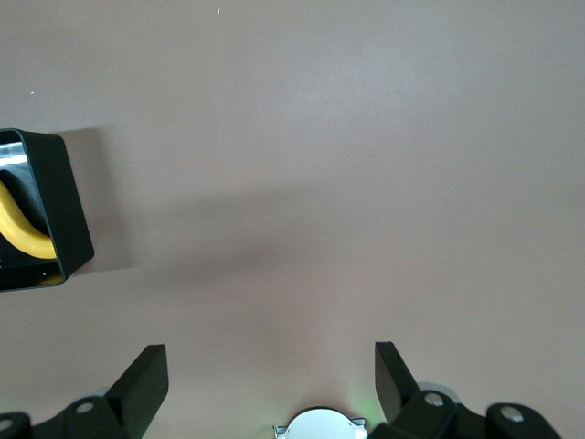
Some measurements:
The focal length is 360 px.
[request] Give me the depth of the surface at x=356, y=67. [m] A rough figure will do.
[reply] Looks like 0.56 metres.
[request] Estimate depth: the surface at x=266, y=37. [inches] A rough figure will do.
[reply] Roughly 22 inches.
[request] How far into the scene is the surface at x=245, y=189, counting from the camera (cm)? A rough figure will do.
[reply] It's 61 centimetres away.
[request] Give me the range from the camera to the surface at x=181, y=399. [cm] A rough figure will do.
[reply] Its depth is about 72 centimetres.
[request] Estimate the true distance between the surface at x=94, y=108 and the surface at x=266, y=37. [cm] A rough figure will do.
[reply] About 31 centimetres.
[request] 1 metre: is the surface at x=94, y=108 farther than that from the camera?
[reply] no
